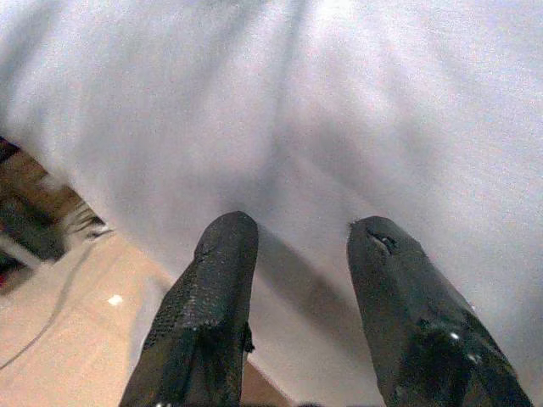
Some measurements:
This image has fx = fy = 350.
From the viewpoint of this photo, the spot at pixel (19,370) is 107.0 centimeters away.
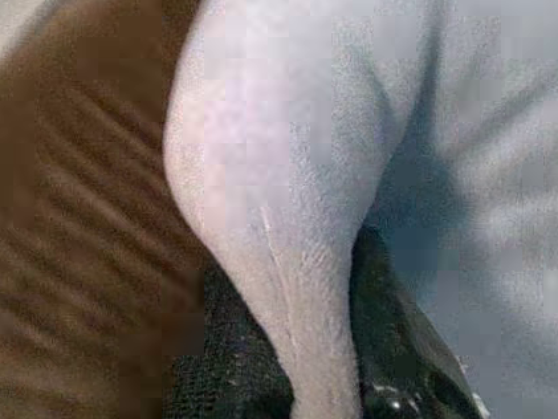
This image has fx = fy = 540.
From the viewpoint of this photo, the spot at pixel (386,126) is 8.7 centimeters away.
